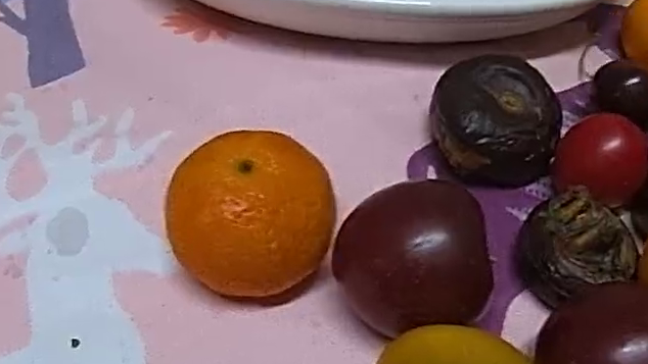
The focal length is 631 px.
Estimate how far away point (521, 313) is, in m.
0.169
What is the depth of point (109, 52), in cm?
21.1
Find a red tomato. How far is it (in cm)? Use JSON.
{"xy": [602, 158], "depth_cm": 18.1}
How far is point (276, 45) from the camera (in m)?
0.218
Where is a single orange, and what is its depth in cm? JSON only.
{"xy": [249, 212], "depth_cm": 14.3}
